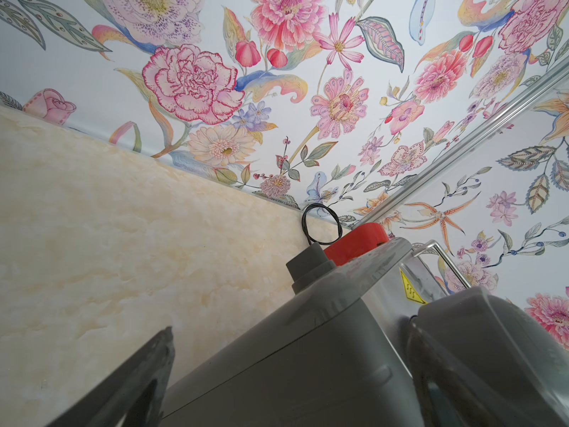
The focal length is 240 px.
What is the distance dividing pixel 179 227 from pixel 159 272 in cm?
8.7

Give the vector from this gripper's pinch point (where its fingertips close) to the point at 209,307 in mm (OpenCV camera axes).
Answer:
(-115, 84, 271)

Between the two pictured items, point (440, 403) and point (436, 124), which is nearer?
point (440, 403)

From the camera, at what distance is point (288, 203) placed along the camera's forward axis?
0.742 m

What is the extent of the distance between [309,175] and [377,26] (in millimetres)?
342

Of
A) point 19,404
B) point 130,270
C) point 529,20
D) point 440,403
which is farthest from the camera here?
point 529,20

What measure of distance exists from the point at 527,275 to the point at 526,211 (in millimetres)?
164

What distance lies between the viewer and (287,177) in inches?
25.46

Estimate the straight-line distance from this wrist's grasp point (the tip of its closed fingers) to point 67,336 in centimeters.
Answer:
27.7

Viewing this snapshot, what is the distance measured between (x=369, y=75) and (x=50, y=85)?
1.788 ft

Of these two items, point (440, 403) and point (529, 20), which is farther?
point (529, 20)

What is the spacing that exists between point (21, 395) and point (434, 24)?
0.748 meters

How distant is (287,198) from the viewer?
715 millimetres

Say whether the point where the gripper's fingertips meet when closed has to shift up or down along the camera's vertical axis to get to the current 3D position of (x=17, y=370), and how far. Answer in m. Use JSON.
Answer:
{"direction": "down", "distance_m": 0.079}

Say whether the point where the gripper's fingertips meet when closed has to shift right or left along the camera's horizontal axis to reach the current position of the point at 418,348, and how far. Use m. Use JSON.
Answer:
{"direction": "right", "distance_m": 0.048}

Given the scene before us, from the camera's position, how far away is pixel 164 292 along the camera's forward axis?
1.105 feet

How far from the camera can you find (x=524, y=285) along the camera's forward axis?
613 millimetres

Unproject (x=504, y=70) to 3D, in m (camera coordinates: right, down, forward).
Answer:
(0.568, -0.344, 0.589)

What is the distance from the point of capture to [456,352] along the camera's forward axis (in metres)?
0.127

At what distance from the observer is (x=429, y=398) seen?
84 mm

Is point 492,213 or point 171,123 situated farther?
point 492,213

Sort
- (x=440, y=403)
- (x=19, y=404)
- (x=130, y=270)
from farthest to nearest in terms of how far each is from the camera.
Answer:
(x=130, y=270) > (x=19, y=404) > (x=440, y=403)

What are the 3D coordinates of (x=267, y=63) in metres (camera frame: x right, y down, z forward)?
(-0.029, -0.246, 0.416)

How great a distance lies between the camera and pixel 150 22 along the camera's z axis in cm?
33.3

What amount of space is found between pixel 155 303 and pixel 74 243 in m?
0.117

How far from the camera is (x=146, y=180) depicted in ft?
1.396

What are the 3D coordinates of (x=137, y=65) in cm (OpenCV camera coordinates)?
(-22.3, -21.1, 36.8)
